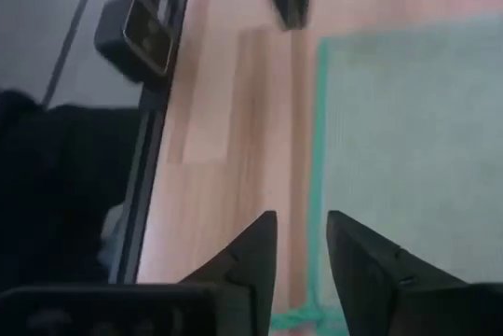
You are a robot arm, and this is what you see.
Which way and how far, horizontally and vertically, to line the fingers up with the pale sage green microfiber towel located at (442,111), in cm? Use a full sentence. For a straight-on approach to the pale sage green microfiber towel located at (442,111), shift the end effector 8.5 cm right and 2.7 cm up.
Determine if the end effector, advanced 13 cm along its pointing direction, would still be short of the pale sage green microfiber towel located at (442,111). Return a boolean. False
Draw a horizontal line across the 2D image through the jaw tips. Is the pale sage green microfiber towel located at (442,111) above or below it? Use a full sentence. The pale sage green microfiber towel located at (442,111) appears above the jaw tips in the 2D image.
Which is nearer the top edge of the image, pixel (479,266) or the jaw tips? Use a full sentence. The jaw tips are closer to the top edge than pixel (479,266).
